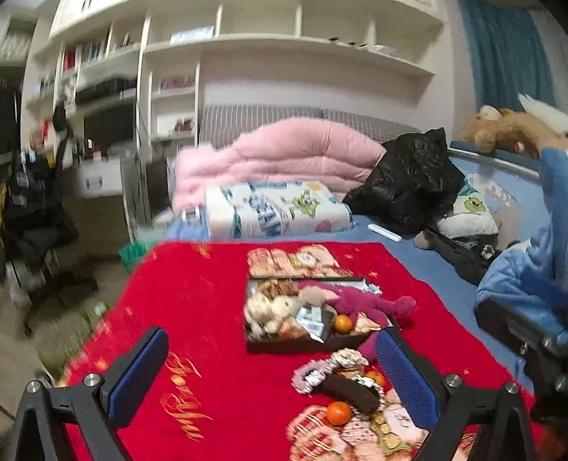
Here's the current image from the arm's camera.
Input: Determine whether the dark brown bar at column 353, row 393 or the black jacket at column 408, row 180 is closer to the camera. Reply in plain English.
Output: Out of the dark brown bar at column 353, row 393 and the black jacket at column 408, row 180, closest to the camera is the dark brown bar.
Input: How much farther from the camera is the printed pillow at column 271, row 209 than the dark shallow tray at column 271, row 346 (cm)? Reply in plain English.
Output: Depth-wise, the printed pillow at column 271, row 209 exceeds the dark shallow tray at column 271, row 346 by 55.7 centimeters.
Input: Given the point at column 187, row 79 and the magenta plush at column 368, row 303, return the one farther from the camera. Reply in plain English.
Output: In terms of distance to the camera, between the point at column 187, row 79 and the magenta plush at column 368, row 303 the larger belongs to the point at column 187, row 79.
Input: So how far away from us is the pink duvet at column 283, row 152 in this picture (cm)? Reply in plain English.
Output: The scene depth at the pink duvet at column 283, row 152 is 124.7 centimeters.
Input: I want to know how far the red blanket at column 199, row 301 is from the camera. Measure in cm. Reply in plain English.
Output: The estimated depth of the red blanket at column 199, row 301 from the camera is 53.3 centimeters.
Input: How far back from the lens is the point at column 224, row 399 (cm)? Reply in plain English.
Output: The camera is separated from the point at column 224, row 399 by 30.1 centimeters.
